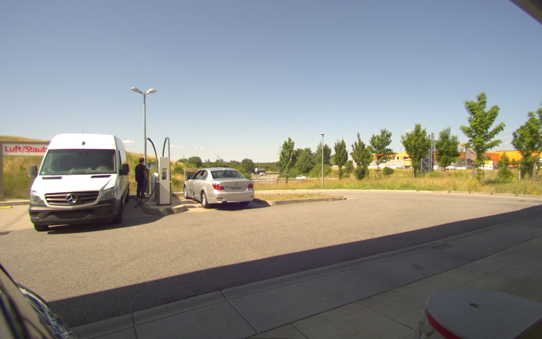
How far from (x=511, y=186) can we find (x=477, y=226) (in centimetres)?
1517

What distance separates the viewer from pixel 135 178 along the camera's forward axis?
38.3 ft

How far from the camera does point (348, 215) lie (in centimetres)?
857

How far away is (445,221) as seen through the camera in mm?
7383

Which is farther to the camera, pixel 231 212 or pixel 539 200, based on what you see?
pixel 539 200

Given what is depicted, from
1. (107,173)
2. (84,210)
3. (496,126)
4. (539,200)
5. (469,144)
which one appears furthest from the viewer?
(469,144)

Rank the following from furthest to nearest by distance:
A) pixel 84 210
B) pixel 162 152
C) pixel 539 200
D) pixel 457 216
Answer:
pixel 539 200 → pixel 162 152 → pixel 457 216 → pixel 84 210

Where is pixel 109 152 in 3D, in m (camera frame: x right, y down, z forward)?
(-5.06, -0.50, 9.07)

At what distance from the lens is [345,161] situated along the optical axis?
36.1 meters

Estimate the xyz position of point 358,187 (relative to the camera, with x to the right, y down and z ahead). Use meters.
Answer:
(7.76, 1.56, 23.81)

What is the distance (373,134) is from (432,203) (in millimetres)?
23352

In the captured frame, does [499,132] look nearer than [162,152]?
No

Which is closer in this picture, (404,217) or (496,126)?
(404,217)

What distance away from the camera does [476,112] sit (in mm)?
19907

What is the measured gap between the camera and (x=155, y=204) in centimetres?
986

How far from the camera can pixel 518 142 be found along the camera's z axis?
23133 millimetres

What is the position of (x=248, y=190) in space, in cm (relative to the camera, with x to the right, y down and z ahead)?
(-66, 77, 1023)

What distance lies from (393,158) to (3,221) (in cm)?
3165

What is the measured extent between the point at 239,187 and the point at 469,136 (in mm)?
19088

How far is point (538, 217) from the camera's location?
791 centimetres

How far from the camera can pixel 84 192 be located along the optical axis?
6.87m

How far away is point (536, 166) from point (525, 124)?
10.4 feet

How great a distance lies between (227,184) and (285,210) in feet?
7.21
